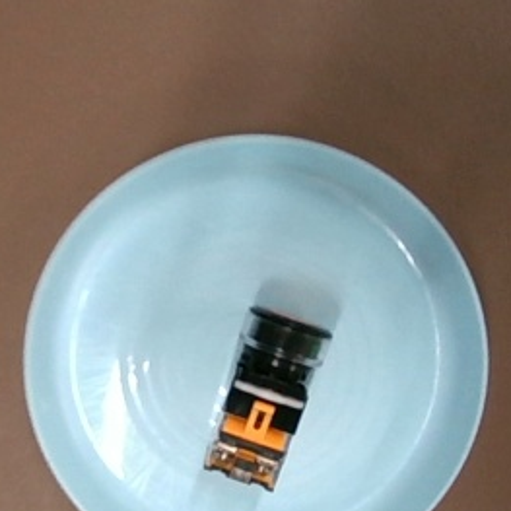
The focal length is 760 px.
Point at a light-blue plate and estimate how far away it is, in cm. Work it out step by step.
Position in the image: (220, 226)
Opposite edges: (26, 361), (486, 361)
Size in pixels = 486 - 26 = 460 px
Physical size ≈ 18.5 cm
Depth = focal length × physical size / size in pixels = 760 × 18.5 / 460 = 30.6 cm
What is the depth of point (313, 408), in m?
0.317
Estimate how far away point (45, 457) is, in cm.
31.8
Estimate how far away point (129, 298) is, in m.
0.315
